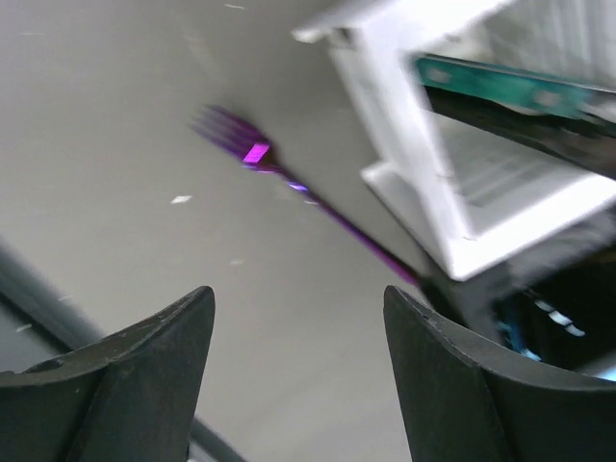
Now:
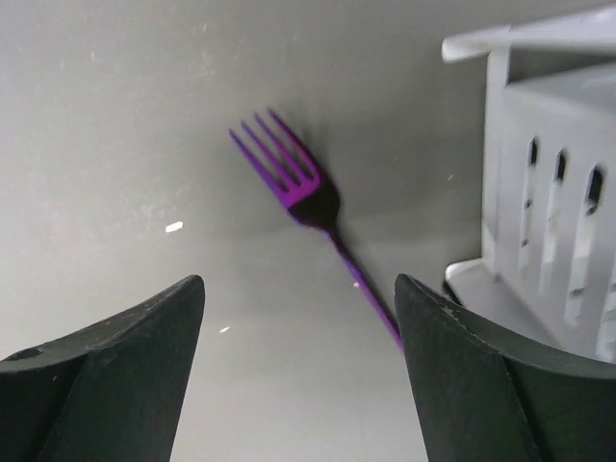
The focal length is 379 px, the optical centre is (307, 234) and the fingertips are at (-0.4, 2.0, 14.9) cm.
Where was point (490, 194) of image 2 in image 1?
[365, 113]
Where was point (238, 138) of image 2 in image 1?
[200, 130]
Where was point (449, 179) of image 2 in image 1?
[341, 111]
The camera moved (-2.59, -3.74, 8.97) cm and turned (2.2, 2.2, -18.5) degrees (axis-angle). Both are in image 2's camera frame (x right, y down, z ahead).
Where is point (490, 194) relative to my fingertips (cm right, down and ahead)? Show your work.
Match in image 1: (365, 113)
Lens distortion: small
Corrected for the turn = (365, 113) rotated by (-2.2, -2.2, 18.5) degrees = (382, 151)
Shift in x = 382 - 490 = -108 px
Pixels from centre = 382 - 307 = 75 px
Depth = (focal length * move right - pixels from centre * move ahead) / shift = (379 * (-2.59) - 75 * 8.97) / (-108) = (-981.61 - 672.75) / (-108) = -1654.36 / (-108) = 15.3 cm
Right of the camera = (x - centre x) * depth / focal length = (490 - 307) * 15.3 / 379 = 7.4 cm
Down from the camera = (y - centre y) * depth / focal length = (194 - 234) * 15.3 / 379 = -1.6 cm
From the fingertips = (right, down, depth) - fingertips = (7.4, -1.6, 15.3) - (-0.4, 2.0, 14.9) = (7.8, -3.6, 0.4) cm
Between the fingers? no
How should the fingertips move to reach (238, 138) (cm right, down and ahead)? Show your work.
Match in image 1: (200, 130)
Lens distortion: small
Corrected for the turn = (200, 130) rotated by (-2.2, -2.2, 18.5) degrees = (222, 114)
Shift in y = 114 - 138 = -24 px
Pixels from centre = 114 - 234 = -120 px
Depth = (focal length * move down - pixels from centre * move ahead) / shift = (379 * (-3.74) - (-120) * 8.97) / (-24) = (-1417.46 - (-1076.4)) / (-24) = -341.06 / (-24) = 14.2 cm
Right of the camera = (x - centre x) * depth / focal length = (238 - 307) * 14.2 / 379 = -2.6 cm
Down from the camera = (y - centre y) * depth / focal length = (138 - 234) * 14.2 / 379 = -3.6 cm
From the fingertips = (right, down, depth) - fingertips = (-2.6, -3.6, 14.2) - (-0.4, 2.0, 14.9) = (-2.2, -5.6, -0.7) cm
Between the fingers? no
